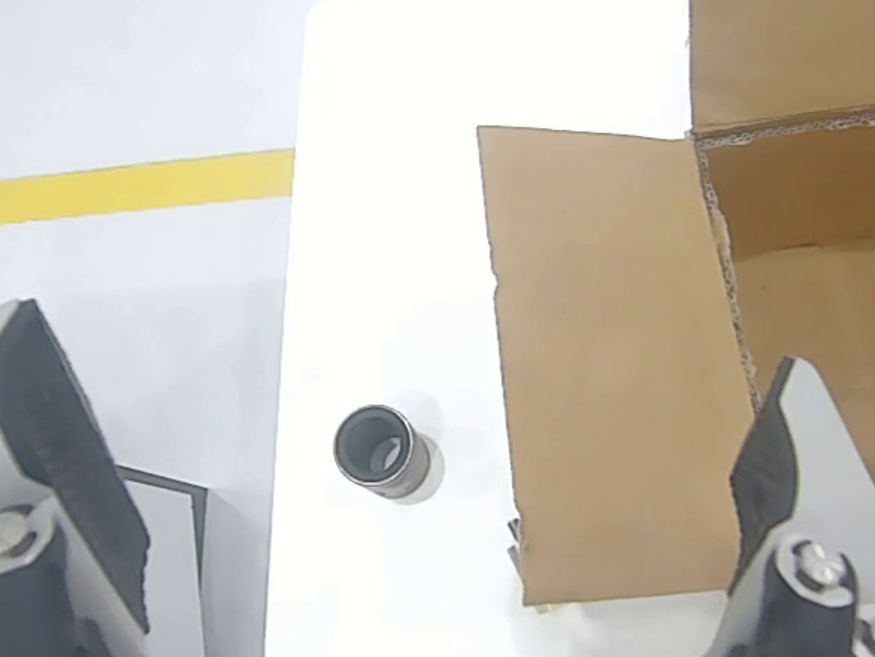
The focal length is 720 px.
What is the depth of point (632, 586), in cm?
29.1
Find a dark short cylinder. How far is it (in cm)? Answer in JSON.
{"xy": [380, 451], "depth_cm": 44.3}
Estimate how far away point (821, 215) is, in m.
0.471
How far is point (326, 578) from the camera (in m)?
0.490
